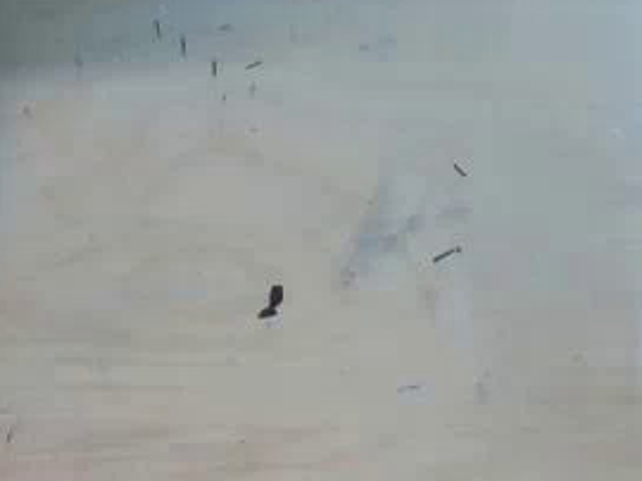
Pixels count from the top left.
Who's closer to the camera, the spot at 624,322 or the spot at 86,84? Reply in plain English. From the camera's viewpoint, the closer of the spot at 624,322 and the spot at 86,84 is the spot at 624,322.
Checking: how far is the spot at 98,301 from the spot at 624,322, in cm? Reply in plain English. The straight-line distance between the spot at 98,301 and the spot at 624,322 is 16 cm.
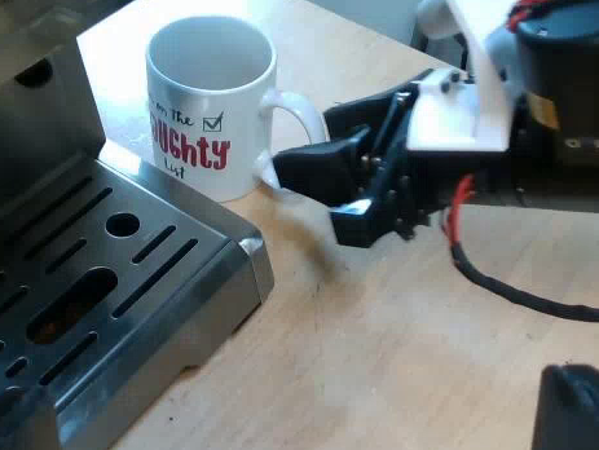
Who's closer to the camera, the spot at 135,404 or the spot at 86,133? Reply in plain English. From the camera's viewpoint, the closer of the spot at 135,404 and the spot at 86,133 is the spot at 135,404.
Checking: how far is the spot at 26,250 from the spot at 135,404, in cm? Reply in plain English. The straight-line distance between the spot at 26,250 and the spot at 135,404 is 10 cm.
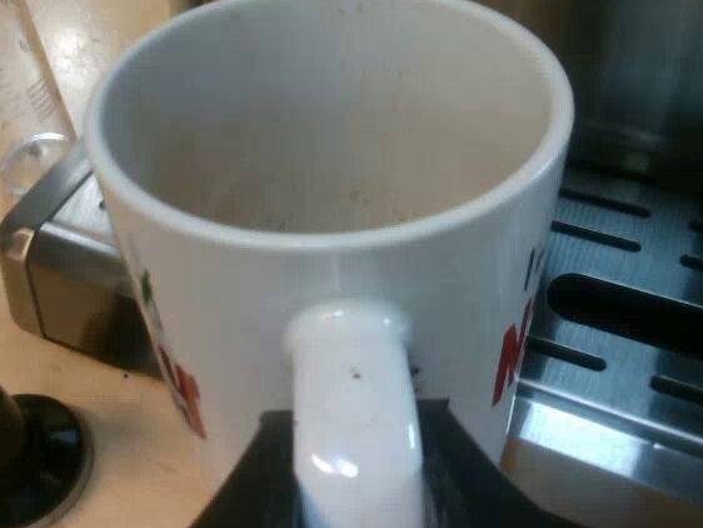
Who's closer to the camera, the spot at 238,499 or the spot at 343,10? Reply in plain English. From the camera's viewpoint, the closer of the spot at 238,499 and the spot at 343,10 is the spot at 238,499.
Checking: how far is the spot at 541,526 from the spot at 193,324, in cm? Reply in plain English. The straight-line distance between the spot at 541,526 and the spot at 193,324 is 7 cm.
